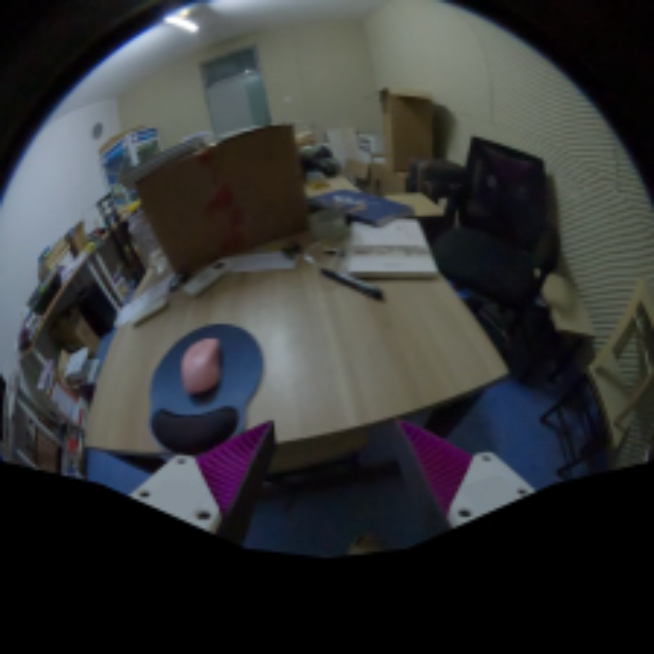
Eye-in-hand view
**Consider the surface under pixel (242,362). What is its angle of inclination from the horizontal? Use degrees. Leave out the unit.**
2

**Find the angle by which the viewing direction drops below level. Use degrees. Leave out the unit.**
47

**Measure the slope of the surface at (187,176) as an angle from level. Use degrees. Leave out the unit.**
88

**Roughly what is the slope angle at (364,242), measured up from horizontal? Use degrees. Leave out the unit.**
1

